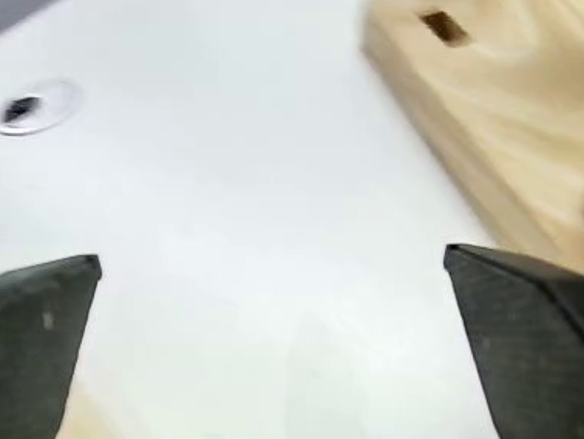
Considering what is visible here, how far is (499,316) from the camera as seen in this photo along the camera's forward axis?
82 millimetres

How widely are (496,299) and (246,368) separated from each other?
0.12 meters

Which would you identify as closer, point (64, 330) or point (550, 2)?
point (64, 330)

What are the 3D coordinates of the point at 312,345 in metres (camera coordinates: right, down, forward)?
(0.008, 0.051, 0.187)

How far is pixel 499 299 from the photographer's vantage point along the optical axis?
83 mm

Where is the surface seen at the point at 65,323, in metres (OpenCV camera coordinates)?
(-0.041, 0.019, 0.079)

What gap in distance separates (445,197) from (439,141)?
0.03m

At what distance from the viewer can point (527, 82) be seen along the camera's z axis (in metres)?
0.23

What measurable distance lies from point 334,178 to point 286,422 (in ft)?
0.42

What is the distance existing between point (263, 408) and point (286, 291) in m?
0.05

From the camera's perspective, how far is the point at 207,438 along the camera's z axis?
0.538 feet

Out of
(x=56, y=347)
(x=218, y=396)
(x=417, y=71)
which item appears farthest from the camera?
(x=417, y=71)

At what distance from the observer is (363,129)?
27.5cm

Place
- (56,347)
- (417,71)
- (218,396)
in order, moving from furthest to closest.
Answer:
(417,71) → (218,396) → (56,347)

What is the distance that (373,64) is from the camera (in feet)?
1.04

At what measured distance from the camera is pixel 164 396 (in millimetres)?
177

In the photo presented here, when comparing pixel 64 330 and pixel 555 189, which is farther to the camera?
pixel 555 189

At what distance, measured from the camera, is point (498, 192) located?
0.669 ft

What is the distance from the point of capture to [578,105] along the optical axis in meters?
0.22

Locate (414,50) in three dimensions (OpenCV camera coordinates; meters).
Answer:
(0.061, -0.086, 0.253)

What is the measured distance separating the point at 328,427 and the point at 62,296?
0.385 feet

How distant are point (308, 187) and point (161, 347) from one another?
0.11 meters

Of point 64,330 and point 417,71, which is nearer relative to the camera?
point 64,330
